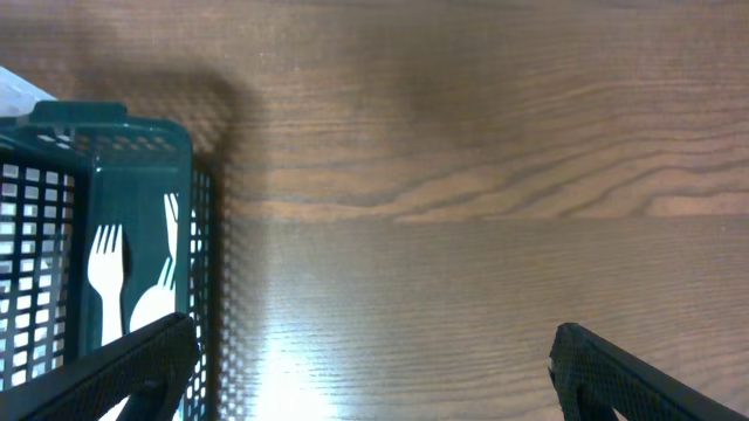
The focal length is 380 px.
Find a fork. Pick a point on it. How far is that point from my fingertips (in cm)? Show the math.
Where the fingertips would meet: pixel (370, 348), depth ≈ 9.5 cm
Fork: pixel (105, 257), depth ≈ 29.7 cm
Ahead = object depth - fingertip depth = 29.7 - 9.5 = 20.2 cm
Right of the fingertips ≈ -20.9 cm
Down from the fingertips ≈ 0.4 cm
Straight-line distance = √(ahead² + right² + down²) = √(20.2² + (-20.9)² + 0.4²) = 29.1 cm
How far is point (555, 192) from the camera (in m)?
0.33
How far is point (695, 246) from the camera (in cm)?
33.4
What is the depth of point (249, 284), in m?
0.31
